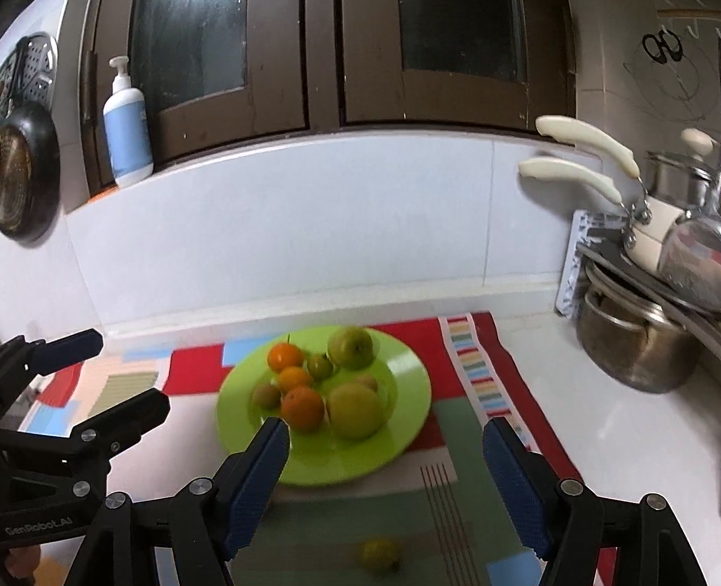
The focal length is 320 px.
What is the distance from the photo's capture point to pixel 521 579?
0.14 meters

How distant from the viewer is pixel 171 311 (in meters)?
0.40

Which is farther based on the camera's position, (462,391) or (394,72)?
(394,72)

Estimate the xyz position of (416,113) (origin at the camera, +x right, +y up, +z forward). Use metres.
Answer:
(0.068, 0.238, 0.375)

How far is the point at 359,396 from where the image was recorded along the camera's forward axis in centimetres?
25.8

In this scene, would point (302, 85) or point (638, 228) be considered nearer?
point (638, 228)

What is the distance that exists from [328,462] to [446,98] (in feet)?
1.45

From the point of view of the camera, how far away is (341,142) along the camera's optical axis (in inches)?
13.01

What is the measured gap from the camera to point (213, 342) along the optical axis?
0.41 m

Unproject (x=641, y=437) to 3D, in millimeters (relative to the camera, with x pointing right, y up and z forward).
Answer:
(290, -140, 214)

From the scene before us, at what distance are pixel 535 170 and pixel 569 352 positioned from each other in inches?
9.20

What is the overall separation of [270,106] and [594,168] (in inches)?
17.55

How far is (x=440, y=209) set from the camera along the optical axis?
0.37 metres

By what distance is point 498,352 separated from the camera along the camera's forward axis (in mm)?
356

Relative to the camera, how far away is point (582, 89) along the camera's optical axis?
0.34m

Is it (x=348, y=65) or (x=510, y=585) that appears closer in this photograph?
(x=510, y=585)

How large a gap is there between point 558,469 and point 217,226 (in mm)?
440

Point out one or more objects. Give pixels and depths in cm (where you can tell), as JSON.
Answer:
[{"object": "steel pot", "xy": [635, 345], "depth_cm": 25.9}, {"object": "blue soap bottle", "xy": [127, 133]}]
